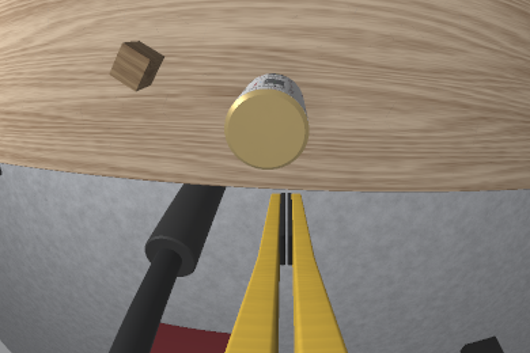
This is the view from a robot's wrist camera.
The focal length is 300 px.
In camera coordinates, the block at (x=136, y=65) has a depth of 0.294 m.
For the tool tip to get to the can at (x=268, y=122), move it 0.015 m to the left, 0.013 m up and 0.109 m forward.
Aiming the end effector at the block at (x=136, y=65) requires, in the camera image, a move up.
